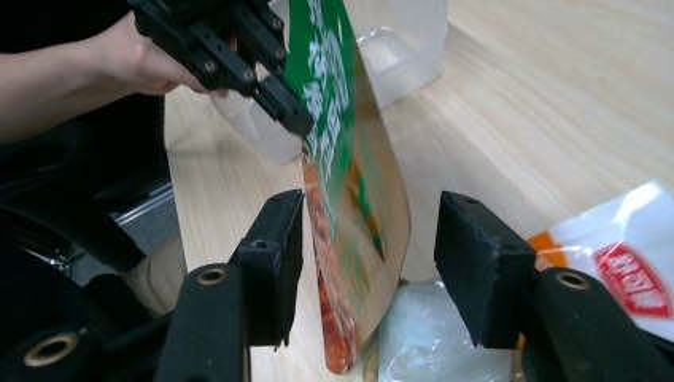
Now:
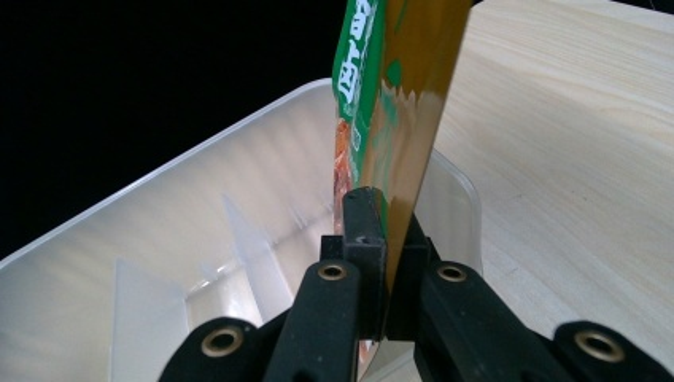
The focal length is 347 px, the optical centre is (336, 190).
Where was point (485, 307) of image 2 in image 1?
on the gripper
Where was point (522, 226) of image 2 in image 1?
[465, 35]
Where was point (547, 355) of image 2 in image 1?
on the gripper
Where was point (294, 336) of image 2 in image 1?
on the gripper
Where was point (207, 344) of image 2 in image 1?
on the gripper
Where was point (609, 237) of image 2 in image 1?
[504, 33]
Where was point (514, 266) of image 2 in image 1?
[459, 50]
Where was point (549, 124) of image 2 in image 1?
out of view
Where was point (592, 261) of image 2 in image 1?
[494, 43]
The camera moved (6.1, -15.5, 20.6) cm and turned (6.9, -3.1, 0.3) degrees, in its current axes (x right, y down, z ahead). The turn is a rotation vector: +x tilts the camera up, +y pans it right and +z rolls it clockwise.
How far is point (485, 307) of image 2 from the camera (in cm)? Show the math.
Match in image 1: it moves with the camera, so can't triangulate
Depth by eye: about 6.0 cm
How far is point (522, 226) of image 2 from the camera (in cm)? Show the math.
Match in image 1: (465, 35)
Lens distortion: small
Corrected for the turn = (465, 35) rotated by (-6.9, 3.1, -0.3) degrees = (480, 79)
Shift in y = 79 - 226 = -147 px
Pixels from centre = 79 - 190 = -111 px
Depth = (focal length * move down - pixels from centre * move ahead) / shift = (347 * (-15.5) - (-111) * 20.6) / (-147) = (-5378.5 - (-2286.6)) / (-147) = -3091.9 / (-147) = 21.0 cm
